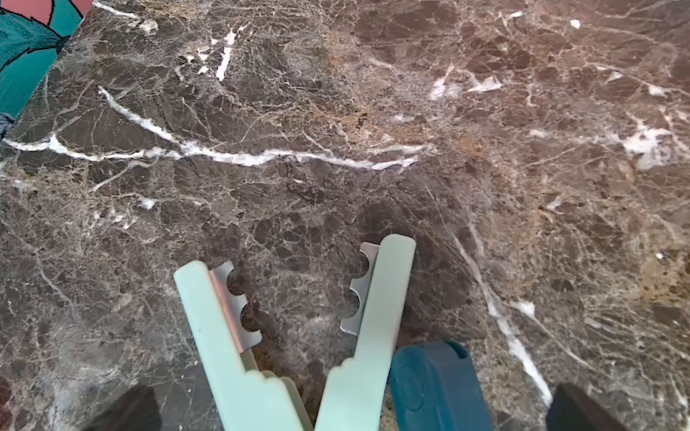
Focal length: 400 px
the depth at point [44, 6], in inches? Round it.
13
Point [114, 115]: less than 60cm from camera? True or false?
True.
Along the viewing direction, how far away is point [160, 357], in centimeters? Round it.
22
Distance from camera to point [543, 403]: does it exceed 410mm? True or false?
False.
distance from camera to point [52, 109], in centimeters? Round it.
28
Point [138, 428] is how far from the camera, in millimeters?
93
